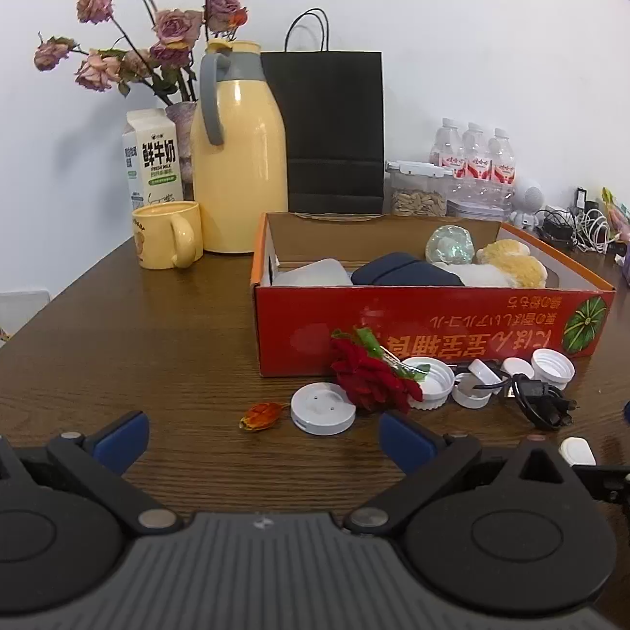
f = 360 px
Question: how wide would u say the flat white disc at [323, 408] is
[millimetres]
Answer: around 40mm

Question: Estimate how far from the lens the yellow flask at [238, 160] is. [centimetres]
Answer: around 44.8cm

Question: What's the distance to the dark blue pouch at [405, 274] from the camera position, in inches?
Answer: around 11.7in

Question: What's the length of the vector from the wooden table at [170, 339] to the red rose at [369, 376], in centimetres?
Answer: around 18.5cm

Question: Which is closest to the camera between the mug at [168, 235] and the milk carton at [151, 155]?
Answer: the mug

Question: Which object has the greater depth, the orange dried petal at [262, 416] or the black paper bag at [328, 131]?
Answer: the black paper bag

